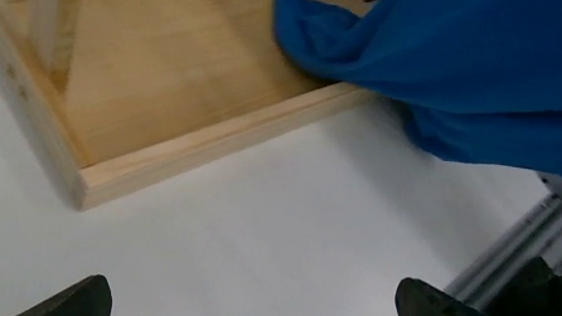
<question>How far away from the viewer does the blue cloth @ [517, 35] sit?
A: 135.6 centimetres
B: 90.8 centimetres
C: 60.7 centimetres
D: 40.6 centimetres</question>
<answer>D</answer>
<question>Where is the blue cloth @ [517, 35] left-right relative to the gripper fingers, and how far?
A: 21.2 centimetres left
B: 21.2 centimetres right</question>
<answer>B</answer>
